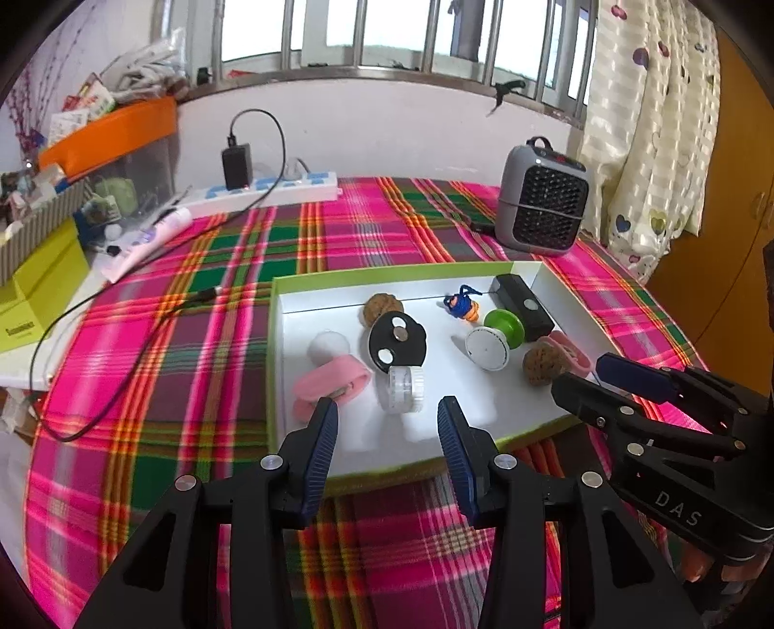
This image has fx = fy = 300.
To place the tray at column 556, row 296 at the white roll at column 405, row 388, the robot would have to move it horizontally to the left in the image.
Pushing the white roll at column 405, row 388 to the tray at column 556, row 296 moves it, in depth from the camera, farther
